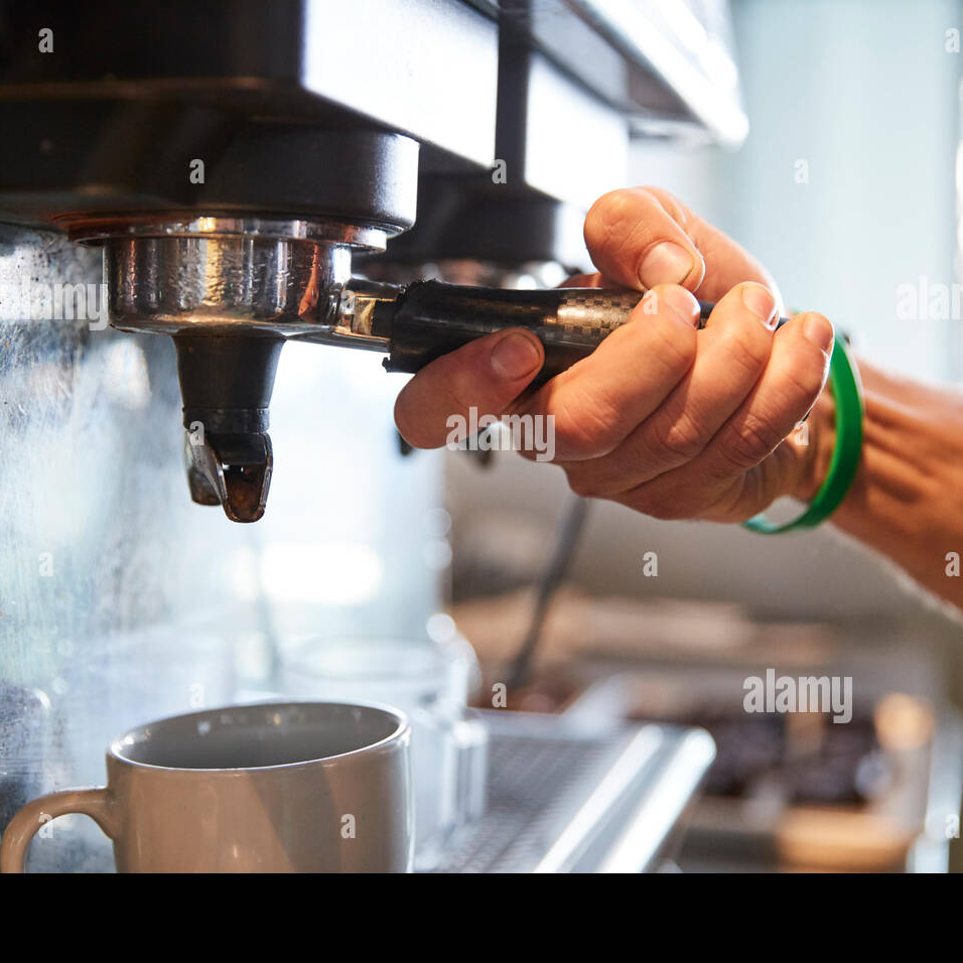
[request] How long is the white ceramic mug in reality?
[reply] approx. 4.4 inches
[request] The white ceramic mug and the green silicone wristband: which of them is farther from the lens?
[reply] the green silicone wristband
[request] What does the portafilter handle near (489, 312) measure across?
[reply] approx. 1.2 inches
